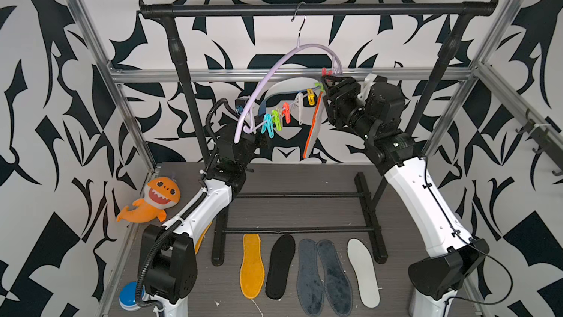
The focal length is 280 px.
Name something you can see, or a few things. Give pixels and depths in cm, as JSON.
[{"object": "black foam insole", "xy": [283, 251], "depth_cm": 97.9}, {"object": "black garment rack", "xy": [463, 8], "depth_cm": 53.4}, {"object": "orange shark plush toy", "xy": [161, 193], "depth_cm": 102.4}]
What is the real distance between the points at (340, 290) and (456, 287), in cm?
38.5
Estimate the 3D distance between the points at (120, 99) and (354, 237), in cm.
96.0
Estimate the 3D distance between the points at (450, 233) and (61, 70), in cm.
98.6
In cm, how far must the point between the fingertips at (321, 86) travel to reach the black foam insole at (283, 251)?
54.1
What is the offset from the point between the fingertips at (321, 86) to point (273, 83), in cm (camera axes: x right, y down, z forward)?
-12.0, -3.9, 7.7
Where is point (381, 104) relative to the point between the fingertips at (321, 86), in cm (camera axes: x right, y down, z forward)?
8.4, 9.9, -17.2
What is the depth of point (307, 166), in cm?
126.2
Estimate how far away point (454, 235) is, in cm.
49.1
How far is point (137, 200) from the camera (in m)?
1.030
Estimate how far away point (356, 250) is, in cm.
97.0
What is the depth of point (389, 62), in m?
0.940
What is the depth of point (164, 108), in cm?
106.4
